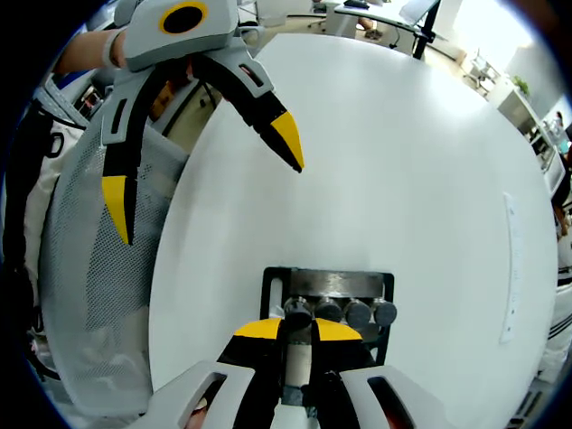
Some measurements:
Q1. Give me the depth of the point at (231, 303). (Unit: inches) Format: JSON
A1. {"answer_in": 7.1}

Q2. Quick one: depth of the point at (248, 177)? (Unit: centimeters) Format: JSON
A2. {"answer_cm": 22.5}

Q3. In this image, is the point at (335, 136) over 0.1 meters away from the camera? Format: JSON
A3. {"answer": true}

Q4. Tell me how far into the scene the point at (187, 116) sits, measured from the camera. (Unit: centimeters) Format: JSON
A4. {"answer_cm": 125.7}

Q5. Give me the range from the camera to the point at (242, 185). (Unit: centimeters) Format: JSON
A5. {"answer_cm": 22.2}

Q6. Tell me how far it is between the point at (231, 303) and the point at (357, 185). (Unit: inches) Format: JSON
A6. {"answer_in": 7.6}

